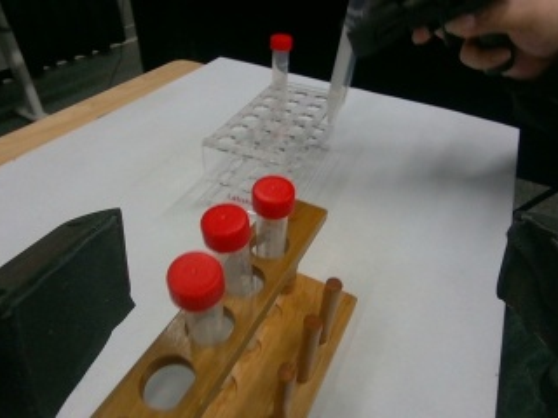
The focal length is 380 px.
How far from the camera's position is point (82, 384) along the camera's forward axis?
234 mm

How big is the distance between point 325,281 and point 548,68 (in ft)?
0.846

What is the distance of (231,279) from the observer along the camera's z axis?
176 mm

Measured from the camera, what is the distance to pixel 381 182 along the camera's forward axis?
1.359 ft

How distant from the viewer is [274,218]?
0.181m

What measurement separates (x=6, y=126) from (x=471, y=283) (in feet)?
6.435

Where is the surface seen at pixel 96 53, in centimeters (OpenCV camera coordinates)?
(-114.0, -97.7, 235.3)

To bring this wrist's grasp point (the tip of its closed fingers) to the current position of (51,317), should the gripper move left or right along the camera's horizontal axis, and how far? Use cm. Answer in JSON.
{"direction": "left", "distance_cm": 4.8}

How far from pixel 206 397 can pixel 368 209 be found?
0.873 feet

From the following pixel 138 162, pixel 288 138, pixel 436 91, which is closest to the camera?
pixel 288 138

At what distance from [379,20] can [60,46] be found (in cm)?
241.2

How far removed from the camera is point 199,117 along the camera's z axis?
51.2 cm

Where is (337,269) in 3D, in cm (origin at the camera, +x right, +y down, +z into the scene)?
(4.9, 5.0, 31.7)

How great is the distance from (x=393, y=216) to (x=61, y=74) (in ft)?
7.721

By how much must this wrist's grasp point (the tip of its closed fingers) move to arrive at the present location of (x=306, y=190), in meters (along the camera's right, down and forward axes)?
(0.019, -0.027, 0.284)

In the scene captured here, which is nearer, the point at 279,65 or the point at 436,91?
the point at 279,65

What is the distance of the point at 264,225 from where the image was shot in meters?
0.187

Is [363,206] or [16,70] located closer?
[363,206]

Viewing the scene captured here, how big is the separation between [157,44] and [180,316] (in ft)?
5.098

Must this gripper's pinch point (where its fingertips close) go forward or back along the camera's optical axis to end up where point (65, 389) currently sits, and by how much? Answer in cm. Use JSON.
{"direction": "back", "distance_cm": 4.5}

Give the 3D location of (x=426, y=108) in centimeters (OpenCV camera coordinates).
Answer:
(21.8, -14.8, 56.0)

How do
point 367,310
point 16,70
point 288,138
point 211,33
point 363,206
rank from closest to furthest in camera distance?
point 367,310 → point 288,138 → point 363,206 → point 211,33 → point 16,70

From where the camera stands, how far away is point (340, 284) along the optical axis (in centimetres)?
21.3

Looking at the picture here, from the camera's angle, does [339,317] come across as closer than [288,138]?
Yes

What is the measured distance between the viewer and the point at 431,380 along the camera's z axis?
0.808 feet

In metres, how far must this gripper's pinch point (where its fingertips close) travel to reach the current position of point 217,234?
0.054

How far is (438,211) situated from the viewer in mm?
380
